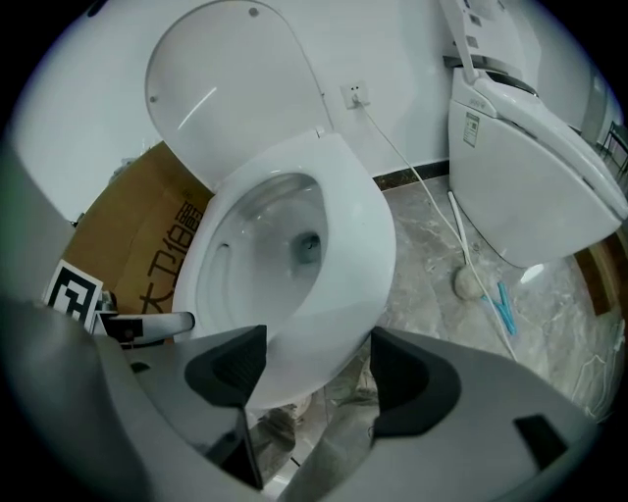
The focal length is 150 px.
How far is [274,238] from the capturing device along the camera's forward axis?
1.326 feet

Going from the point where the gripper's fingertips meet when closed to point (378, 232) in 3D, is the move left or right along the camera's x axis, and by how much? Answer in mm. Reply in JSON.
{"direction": "right", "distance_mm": 61}

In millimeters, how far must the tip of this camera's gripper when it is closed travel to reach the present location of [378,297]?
59

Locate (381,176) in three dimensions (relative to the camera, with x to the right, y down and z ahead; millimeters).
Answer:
(304, -361, 615)

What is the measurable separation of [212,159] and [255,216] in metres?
0.181

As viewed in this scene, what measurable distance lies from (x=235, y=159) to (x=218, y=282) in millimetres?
286

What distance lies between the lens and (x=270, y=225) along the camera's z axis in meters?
0.391

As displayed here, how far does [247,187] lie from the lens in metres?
0.279

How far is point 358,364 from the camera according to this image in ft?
1.246

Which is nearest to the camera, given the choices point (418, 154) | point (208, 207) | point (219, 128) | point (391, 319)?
point (219, 128)

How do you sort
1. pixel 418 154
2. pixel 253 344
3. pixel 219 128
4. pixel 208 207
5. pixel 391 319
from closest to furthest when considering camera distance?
pixel 253 344
pixel 219 128
pixel 208 207
pixel 391 319
pixel 418 154

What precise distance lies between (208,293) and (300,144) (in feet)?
1.102

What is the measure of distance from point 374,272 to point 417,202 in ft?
2.200

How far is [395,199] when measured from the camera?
2.051 ft

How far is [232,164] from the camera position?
29.9cm

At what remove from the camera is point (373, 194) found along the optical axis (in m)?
0.144

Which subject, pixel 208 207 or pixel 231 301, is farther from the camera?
pixel 208 207

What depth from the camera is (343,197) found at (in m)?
0.160

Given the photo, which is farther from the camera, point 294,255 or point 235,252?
point 294,255

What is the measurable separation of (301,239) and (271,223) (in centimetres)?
10.6

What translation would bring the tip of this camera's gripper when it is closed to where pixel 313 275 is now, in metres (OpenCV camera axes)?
(0.001, 0.001, 0.271)

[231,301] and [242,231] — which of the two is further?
[242,231]

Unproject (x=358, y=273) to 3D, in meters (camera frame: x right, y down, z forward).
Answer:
(0.034, 0.015, 0.114)

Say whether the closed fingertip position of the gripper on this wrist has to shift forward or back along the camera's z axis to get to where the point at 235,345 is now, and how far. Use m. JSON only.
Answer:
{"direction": "back", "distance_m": 0.053}

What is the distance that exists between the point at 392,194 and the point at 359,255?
68.8 centimetres

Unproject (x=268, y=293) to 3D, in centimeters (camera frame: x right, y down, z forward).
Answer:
(-11.2, 9.3, 33.3)

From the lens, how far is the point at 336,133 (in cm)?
23.4
